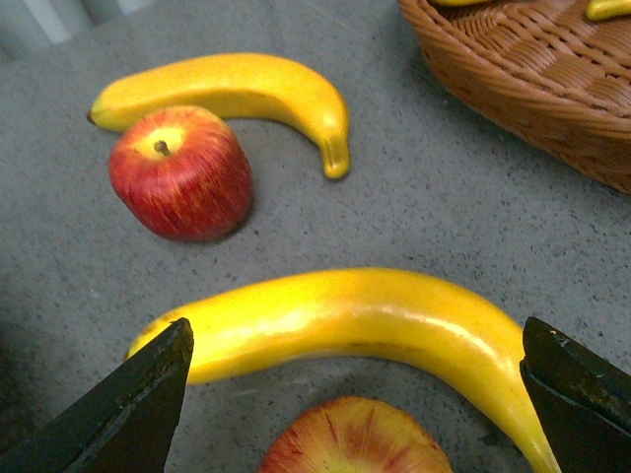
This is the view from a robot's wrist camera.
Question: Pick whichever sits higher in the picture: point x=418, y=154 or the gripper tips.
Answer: Point x=418, y=154 is higher in the picture.

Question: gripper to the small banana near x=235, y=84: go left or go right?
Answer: Left for the small banana near x=235, y=84.

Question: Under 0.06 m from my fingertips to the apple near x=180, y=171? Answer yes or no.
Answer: No

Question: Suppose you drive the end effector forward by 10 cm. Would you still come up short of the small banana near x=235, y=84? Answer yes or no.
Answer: Yes

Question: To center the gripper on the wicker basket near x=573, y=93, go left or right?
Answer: The answer is right.

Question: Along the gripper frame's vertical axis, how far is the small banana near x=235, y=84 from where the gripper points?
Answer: The gripper's vertical error to the small banana near x=235, y=84, expressed in its own frame, is 30 mm up.

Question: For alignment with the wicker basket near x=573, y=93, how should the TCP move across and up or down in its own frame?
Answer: Go 117 mm to the right and 38 mm up.

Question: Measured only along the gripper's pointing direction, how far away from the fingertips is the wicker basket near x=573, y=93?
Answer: 122 mm in the pointing direction.

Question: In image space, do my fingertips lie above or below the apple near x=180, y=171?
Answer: In the picture, the fingertips are below the apple near x=180, y=171.

